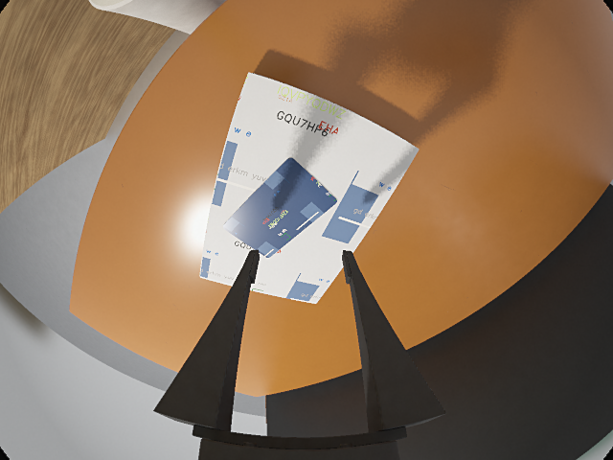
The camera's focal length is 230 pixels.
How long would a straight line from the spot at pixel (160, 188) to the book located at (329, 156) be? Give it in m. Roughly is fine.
Around 0.16 metres, point to point.

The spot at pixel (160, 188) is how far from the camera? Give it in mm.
I'd estimate 188 millimetres.

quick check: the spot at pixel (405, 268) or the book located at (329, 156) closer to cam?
The book located at (329, 156), I think.

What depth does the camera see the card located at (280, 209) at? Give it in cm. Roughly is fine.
Roughly 19 centimetres from the viewpoint.

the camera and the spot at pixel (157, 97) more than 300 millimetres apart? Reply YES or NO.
NO

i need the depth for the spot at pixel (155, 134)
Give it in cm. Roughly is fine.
16 centimetres.

